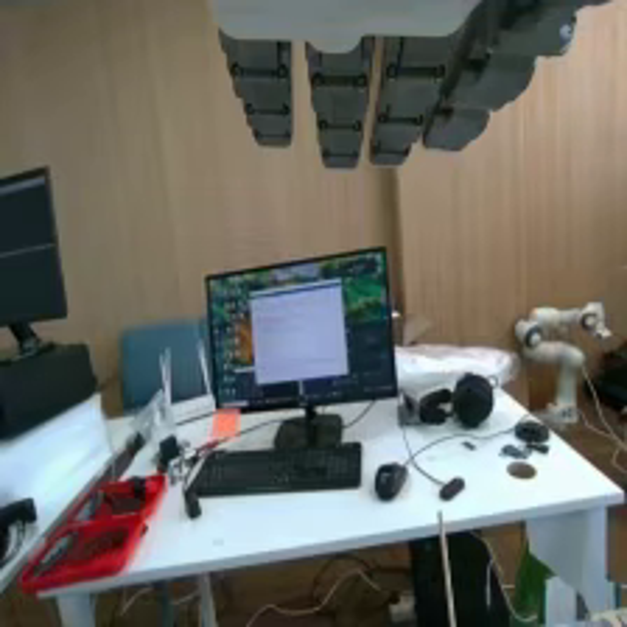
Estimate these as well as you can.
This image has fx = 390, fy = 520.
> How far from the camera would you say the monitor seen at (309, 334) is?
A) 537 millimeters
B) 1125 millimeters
B)
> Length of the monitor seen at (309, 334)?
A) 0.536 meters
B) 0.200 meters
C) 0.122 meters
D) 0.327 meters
A)
